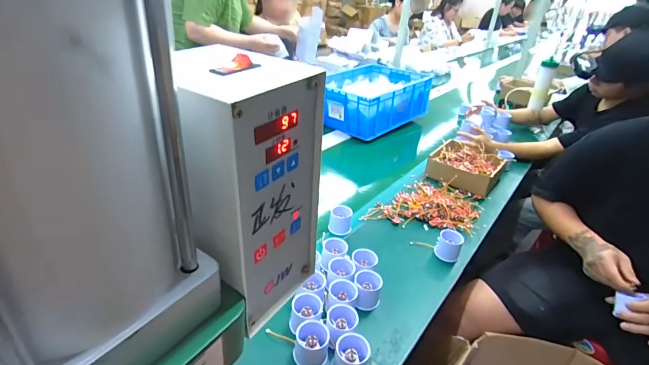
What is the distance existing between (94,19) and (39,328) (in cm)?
13.0

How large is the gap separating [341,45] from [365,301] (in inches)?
63.56

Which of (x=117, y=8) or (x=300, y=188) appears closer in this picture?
(x=117, y=8)

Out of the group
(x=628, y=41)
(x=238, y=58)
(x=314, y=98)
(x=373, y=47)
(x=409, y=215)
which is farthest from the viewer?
(x=373, y=47)

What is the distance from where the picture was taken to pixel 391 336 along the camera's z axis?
617 mm

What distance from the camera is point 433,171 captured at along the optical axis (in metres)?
1.062

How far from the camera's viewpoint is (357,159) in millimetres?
1456

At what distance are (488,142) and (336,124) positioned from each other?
0.541 m

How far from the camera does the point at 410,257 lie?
31.16 inches

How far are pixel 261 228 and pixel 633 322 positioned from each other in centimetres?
85.8

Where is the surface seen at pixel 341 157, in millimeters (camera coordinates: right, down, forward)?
(72, -104, 1459)

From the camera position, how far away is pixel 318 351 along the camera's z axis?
21.95 inches

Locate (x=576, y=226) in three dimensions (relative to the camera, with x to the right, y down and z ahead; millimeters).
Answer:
(641, 111, 901)

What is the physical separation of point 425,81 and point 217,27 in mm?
839

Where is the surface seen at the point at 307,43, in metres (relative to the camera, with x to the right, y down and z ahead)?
(-0.080, -0.669, 1.671)

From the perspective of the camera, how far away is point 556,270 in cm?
92.0

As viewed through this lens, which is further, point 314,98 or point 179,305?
point 314,98

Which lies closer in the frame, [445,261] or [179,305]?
[179,305]

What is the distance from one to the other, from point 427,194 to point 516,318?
0.415 m

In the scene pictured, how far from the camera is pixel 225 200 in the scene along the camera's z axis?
0.669ft

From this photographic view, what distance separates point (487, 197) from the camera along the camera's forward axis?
101.7 centimetres

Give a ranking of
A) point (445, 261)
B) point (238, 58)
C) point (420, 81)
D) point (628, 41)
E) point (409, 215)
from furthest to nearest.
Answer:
1. point (420, 81)
2. point (628, 41)
3. point (409, 215)
4. point (445, 261)
5. point (238, 58)

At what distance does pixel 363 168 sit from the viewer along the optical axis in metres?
1.466
